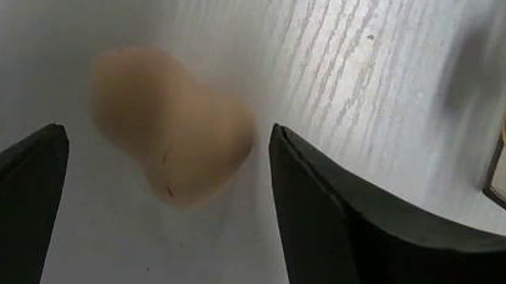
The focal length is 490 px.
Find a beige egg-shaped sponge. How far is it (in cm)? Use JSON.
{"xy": [188, 131], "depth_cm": 13.5}
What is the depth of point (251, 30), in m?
0.16
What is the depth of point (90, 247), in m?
0.18
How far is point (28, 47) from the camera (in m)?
0.17
